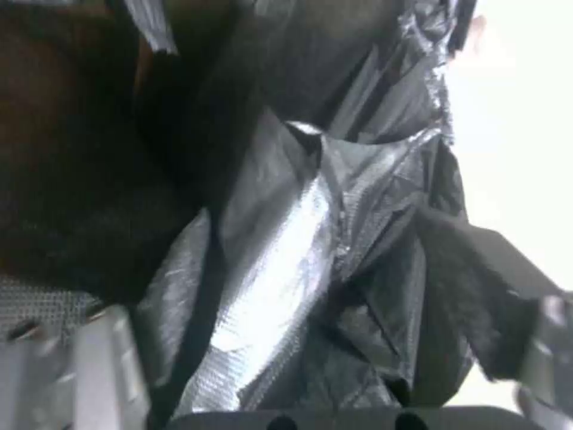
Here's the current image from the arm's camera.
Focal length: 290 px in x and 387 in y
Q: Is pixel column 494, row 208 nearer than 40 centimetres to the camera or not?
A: Yes.
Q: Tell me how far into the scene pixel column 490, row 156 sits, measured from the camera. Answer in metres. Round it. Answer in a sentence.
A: Pixel column 490, row 156 appears at a camera distance of 0.22 metres.
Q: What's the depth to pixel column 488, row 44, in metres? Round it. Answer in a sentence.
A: The z-distance from the camera to pixel column 488, row 44 is 0.21 metres.
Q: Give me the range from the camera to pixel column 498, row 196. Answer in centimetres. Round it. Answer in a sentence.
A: Measured from the camera, pixel column 498, row 196 is 22 centimetres away.
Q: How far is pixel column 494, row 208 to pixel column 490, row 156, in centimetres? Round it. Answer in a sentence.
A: Between pixel column 494, row 208 and pixel column 490, row 156, the distance is 3 centimetres.
